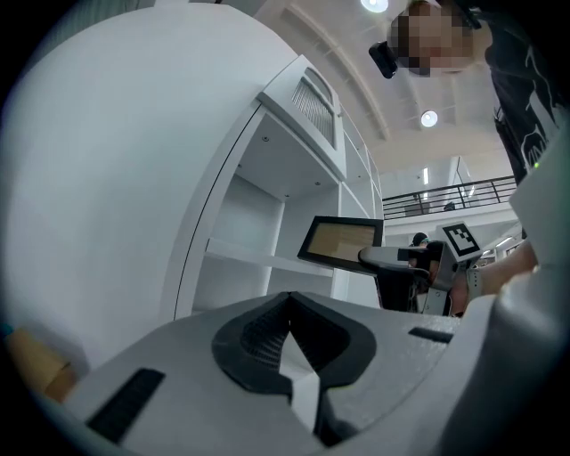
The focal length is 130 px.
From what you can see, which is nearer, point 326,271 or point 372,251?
point 372,251

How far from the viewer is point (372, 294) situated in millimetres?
730

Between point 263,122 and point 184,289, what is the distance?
0.28 meters

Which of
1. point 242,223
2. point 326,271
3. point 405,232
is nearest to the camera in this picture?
point 326,271

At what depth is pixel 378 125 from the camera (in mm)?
2703

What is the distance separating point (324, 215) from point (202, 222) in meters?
0.30

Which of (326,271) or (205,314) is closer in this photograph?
(205,314)

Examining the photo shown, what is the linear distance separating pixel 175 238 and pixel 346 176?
1.308 feet

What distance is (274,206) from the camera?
1.578 feet

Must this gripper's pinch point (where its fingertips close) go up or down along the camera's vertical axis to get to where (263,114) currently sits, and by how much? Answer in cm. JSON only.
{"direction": "up", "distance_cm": 24.8}

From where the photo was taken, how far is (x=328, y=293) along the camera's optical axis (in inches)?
10.60

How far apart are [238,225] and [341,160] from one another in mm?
355

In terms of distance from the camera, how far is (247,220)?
405 mm

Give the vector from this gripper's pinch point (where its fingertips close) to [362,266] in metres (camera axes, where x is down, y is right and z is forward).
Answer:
(0.012, 0.118, 0.088)

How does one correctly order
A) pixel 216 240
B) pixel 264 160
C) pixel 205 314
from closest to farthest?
pixel 205 314
pixel 216 240
pixel 264 160

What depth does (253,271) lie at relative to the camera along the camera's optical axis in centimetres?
40.2

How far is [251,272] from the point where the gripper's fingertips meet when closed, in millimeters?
323

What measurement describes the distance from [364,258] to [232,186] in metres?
0.38

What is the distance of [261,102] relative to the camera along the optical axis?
18.8cm

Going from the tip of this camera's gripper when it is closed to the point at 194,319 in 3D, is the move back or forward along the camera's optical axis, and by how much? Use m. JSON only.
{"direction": "back", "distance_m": 0.048}

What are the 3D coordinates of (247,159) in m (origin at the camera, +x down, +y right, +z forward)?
(-0.174, -0.100, 0.320)

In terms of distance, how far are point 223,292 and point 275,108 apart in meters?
0.45

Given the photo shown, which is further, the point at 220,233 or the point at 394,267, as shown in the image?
the point at 220,233

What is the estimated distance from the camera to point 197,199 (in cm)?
12.0

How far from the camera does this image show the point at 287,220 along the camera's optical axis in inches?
18.22

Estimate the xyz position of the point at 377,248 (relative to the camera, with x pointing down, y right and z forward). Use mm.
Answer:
(34, 139, 181)

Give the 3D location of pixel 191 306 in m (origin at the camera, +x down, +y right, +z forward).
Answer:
(0.077, -0.091, 0.102)
